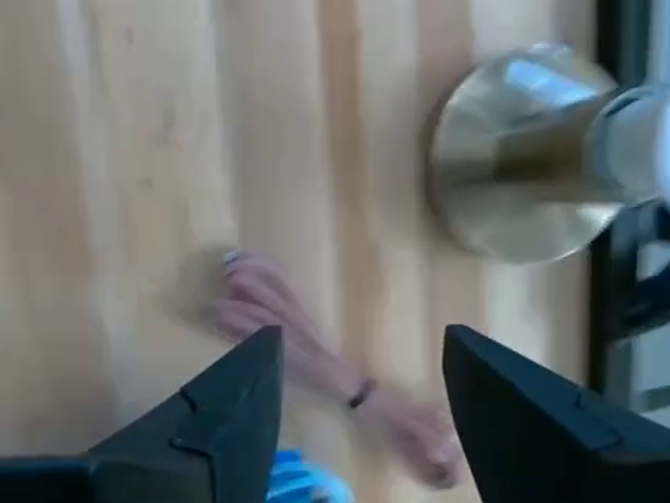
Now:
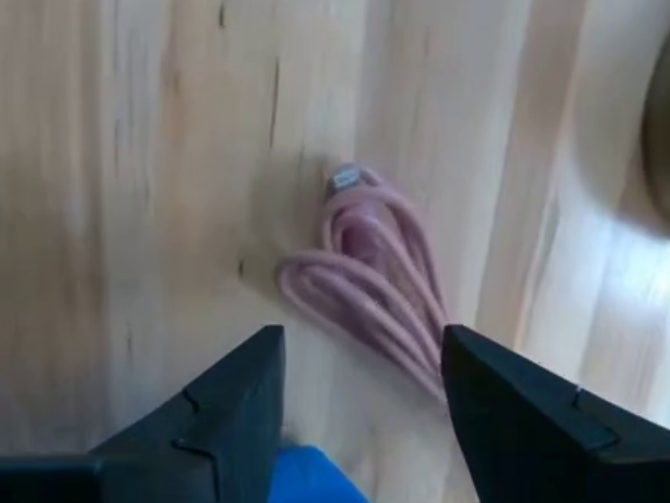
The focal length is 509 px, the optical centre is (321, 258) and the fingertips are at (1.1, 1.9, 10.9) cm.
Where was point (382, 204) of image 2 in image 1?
[257, 270]
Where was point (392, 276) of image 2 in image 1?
[271, 308]
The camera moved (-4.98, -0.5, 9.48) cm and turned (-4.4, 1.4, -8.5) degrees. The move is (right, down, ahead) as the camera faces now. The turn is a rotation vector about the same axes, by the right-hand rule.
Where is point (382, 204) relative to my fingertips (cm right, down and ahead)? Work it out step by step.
Same point in image 1: (257, 270)
Lens distortion: small
Without the rotation = (257, 270) rotated by (4.4, -1.4, 8.5) degrees = (246, 220)
Shift in x = 246 − 382 = -136 px
Pixels from centre = 246 − 321 = -75 px
Depth = (focal length × move right − pixels from centre × move ahead) / shift = (509 × (-4.98) − (-75) × 9.48) / (-136) = (-2534.82 − (-711)) / (-136) = -1823.82 / (-136) = 13.4 cm
Right of the camera = (x − centre x) × depth / focal length = (382 − 321) × 13.4 / 509 = 1.6 cm
Down from the camera = (y − centre y) × depth / focal length = (204 − 258) × 13.4 / 509 = -1.4 cm
Offset = (right, down, depth) − fingertips = (1.6, -1.4, 13.4) − (1.1, 1.9, 10.9) = (0.5, -3.3, 2.5) cm
If I closed now, would that point be between the fingertips? no
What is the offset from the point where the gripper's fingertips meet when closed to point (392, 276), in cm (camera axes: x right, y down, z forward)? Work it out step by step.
Same point in image 1: (271, 308)
Lens distortion: small
Without the rotation = (271, 308) rotated by (4.4, -1.4, 8.5) degrees = (255, 260)
Shift in x = 255 − 392 = -137 px
Pixels from centre = 255 − 321 = -66 px
Depth = (focal length × move right − pixels from centre × move ahead) / shift = (509 × (-4.98) − (-66) × 9.48) / (-137) = (-2534.82 − (-625.68)) / (-137) = -1909.14 / (-137) = 13.9 cm
Right of the camera = (x − centre x) × depth / focal length = (392 − 321) × 13.9 / 509 = 1.9 cm
Down from the camera = (y − centre y) × depth / focal length = (276 − 258) × 13.9 / 509 = 0.5 cm
Offset = (right, down, depth) − fingertips = (1.9, 0.5, 13.9) − (1.1, 1.9, 10.9) = (0.8, -1.4, 3.0) cm
If I closed now, would that point be between the fingertips? no
